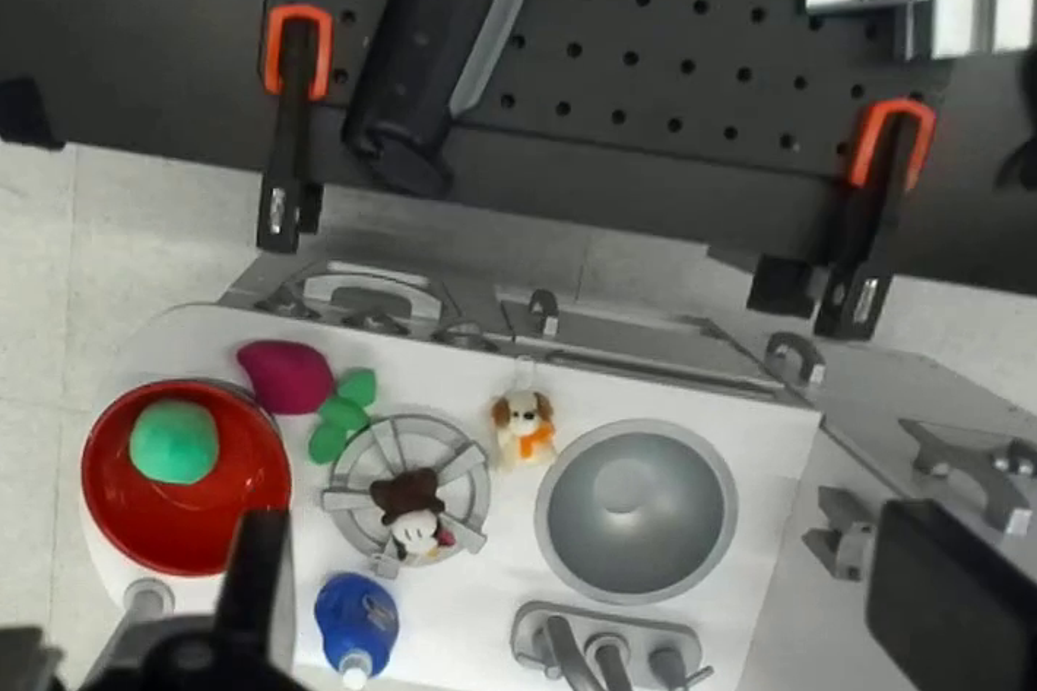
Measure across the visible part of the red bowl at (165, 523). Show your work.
Physical span ~ 15.9 cm
Edge pixels: (110, 541), (251, 403)
Apparent span = sqrt((251 - 110)**2 + (541 - 403)**2) = 197 px
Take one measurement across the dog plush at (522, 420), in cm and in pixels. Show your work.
Physical span ~ 5.8 cm
Edge pixels: (517, 392), (530, 464)
Apparent span = sqrt((530 - 517)**2 + (464 - 392)**2) = 73 px
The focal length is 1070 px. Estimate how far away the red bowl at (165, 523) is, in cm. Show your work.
Distance from the camera = focal length * physical span / apparent span = 1070 * 15.9 / 197 = 86.4 cm
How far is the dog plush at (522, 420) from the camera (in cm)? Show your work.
Distance from the camera = focal length * physical span / apparent span = 1070 * 5.8 / 73 = 85.0 cm
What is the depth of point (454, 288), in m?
1.064
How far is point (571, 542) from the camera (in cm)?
90.2
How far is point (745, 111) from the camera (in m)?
0.480
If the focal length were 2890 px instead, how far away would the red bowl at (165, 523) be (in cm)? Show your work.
Distance from the camera = focal length * physical span / apparent span = 2890 * 15.9 / 197 = 233.3 cm
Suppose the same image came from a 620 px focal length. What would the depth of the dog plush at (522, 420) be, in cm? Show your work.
Distance from the camera = focal length * physical span / apparent span = 620 * 5.8 / 73 = 49.3 cm
